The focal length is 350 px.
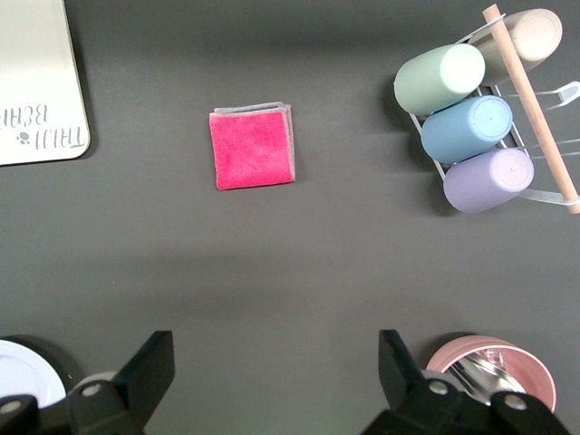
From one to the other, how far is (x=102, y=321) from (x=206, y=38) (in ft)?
1.623

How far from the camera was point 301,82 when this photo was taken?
1.733 feet

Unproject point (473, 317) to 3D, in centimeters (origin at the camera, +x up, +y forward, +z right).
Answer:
(-16.8, 59.3, 30.8)

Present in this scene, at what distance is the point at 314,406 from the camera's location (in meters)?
0.622

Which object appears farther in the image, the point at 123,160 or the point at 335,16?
the point at 123,160

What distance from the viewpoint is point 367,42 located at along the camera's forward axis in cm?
51.8

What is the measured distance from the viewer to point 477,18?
0.513m

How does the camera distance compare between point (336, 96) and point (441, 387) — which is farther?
point (336, 96)

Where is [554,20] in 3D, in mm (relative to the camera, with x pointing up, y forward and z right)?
(204, 358, 268)

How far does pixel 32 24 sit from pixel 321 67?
1.418 feet

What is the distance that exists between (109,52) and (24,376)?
1.857ft

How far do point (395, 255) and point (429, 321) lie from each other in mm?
132

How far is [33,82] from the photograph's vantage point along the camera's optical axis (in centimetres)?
52.9

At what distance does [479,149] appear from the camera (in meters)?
0.418

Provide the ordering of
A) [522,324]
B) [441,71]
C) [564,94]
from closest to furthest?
[441,71]
[564,94]
[522,324]

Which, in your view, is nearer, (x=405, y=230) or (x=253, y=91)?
(x=253, y=91)

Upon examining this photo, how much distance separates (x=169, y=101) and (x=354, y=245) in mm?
368

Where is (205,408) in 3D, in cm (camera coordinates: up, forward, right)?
(-34.1, 62.7, -15.8)

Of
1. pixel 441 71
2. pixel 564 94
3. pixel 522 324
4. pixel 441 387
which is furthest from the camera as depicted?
pixel 522 324

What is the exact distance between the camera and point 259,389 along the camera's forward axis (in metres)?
0.618

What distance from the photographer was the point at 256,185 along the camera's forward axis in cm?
54.5

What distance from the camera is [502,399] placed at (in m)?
0.097

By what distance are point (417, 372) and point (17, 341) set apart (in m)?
0.739
